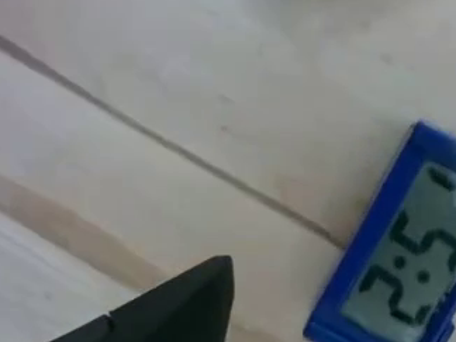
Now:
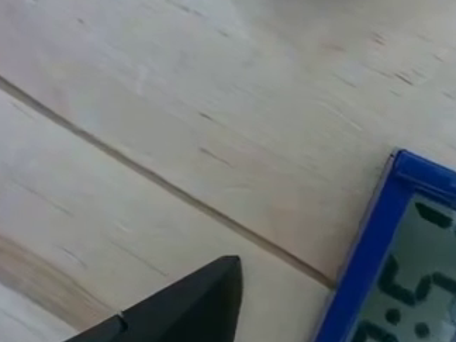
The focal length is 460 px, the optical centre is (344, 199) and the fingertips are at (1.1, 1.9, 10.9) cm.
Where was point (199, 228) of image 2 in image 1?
[221, 195]
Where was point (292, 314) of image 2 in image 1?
[302, 267]
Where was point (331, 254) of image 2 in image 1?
[335, 215]
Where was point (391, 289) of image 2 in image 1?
[401, 239]
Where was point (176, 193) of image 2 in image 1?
[201, 165]
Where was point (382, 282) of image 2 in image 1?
[393, 232]
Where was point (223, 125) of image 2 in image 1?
[240, 106]
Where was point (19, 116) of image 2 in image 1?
[67, 102]
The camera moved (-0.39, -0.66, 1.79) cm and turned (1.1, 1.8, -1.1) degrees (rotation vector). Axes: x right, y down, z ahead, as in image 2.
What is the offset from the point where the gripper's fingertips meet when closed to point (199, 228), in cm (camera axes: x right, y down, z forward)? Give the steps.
Same point in image 1: (221, 195)
Lens distortion: small
Corrected for the turn = (221, 195) rotated by (-1.1, -1.8, 1.1) degrees = (205, 201)
Shift in y = 201 - 228 = -27 px
Pixels from centre = 201 - 199 = 2 px
Depth = (focal length * move down - pixels from centre * move ahead) / shift = (460 * (-0.66) - 2 * 1.79) / (-27) = (-303.6 - 3.58) / (-27) = -307.18 / (-27) = 11.4 cm
Right of the camera = (x - centre x) * depth / focal length = (199 - 344) * 11.4 / 460 = -3.6 cm
Down from the camera = (y - centre y) * depth / focal length = (228 - 199) * 11.4 / 460 = 0.7 cm
From the fingertips = (right, down, depth) - fingertips = (-3.6, 0.7, 11.4) - (1.1, 1.9, 10.9) = (-4.7, -1.2, 0.5) cm
Between the fingers? maybe
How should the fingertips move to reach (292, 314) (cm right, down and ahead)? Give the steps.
Same point in image 1: (302, 267)
Lens distortion: small
Corrected for the turn = (302, 267) rotated by (-1.1, -1.8, 1.1) degrees = (286, 275)
Shift in y = 275 - 314 = -39 px
Pixels from centre = 275 - 199 = 76 px
Depth = (focal length * move down - pixels from centre * move ahead) / shift = (460 * (-0.66) - 76 * 1.79) / (-39) = (-303.6 - 136.04) / (-39) = -439.64 / (-39) = 11.3 cm
Right of the camera = (x - centre x) * depth / focal length = (292 - 344) * 11.3 / 460 = -1.3 cm
Down from the camera = (y - centre y) * depth / focal length = (314 - 199) * 11.3 / 460 = 2.8 cm
From the fingertips = (right, down, depth) - fingertips = (-1.3, 2.8, 11.3) - (1.1, 1.9, 10.9) = (-2.4, 0.9, 0.4) cm
Between the fingers? maybe
